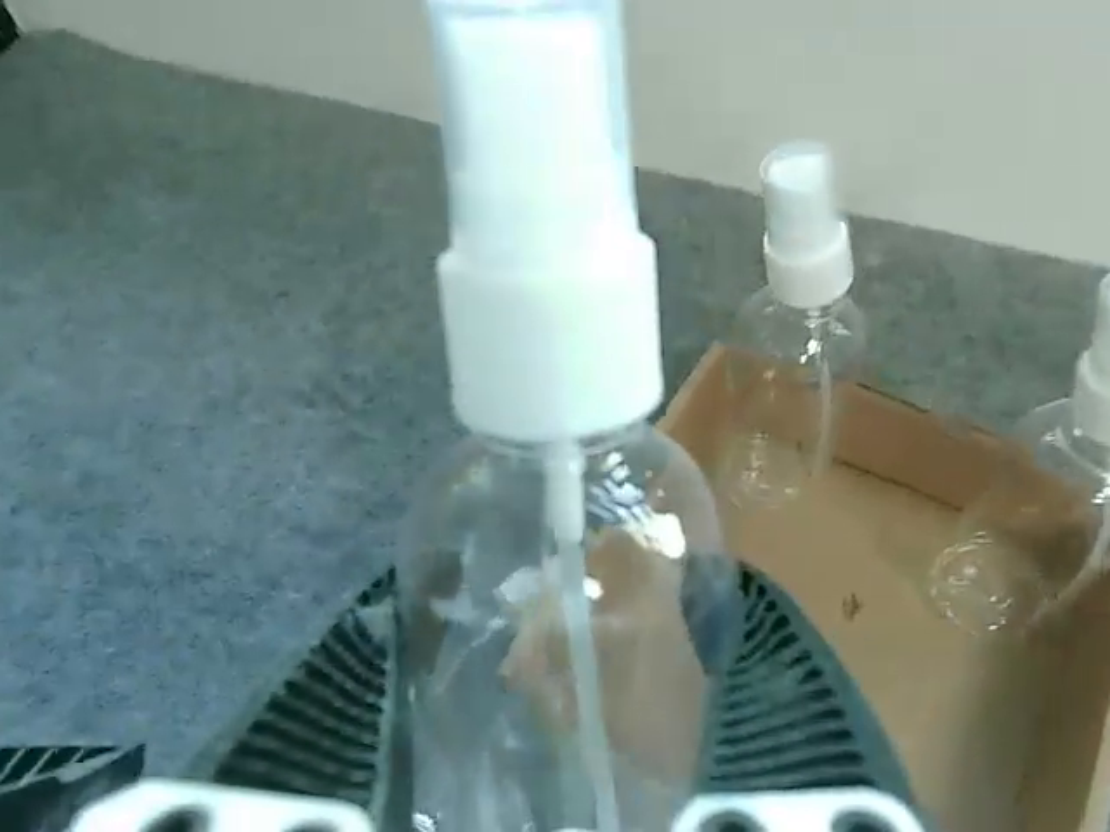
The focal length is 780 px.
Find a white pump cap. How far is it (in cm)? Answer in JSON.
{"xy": [807, 247], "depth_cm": 19.8}
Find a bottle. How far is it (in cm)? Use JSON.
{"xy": [568, 581], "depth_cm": 9.2}
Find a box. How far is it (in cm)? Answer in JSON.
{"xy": [992, 720], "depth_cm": 24.5}
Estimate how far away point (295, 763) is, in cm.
8.2
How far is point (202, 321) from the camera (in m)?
0.380
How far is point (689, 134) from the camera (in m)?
0.404
